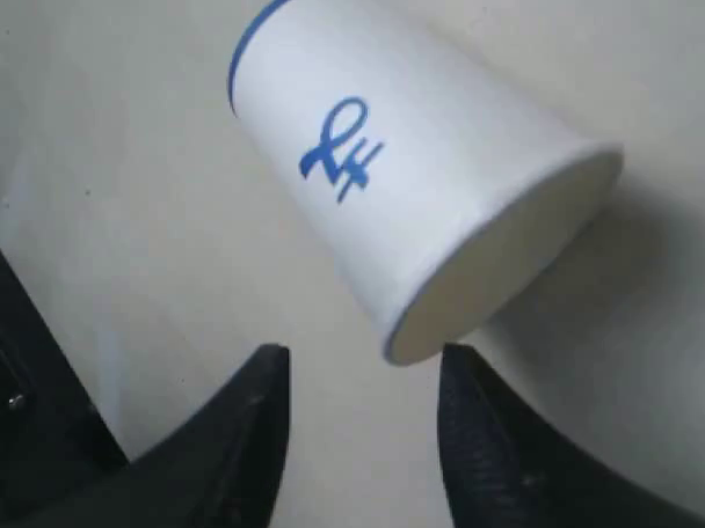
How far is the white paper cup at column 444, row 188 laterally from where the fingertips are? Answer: 0.014 metres right
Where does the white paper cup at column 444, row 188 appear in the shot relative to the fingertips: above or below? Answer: above
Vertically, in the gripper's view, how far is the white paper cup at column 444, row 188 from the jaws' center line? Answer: 0.045 metres up
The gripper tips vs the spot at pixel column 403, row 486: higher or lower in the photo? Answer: higher
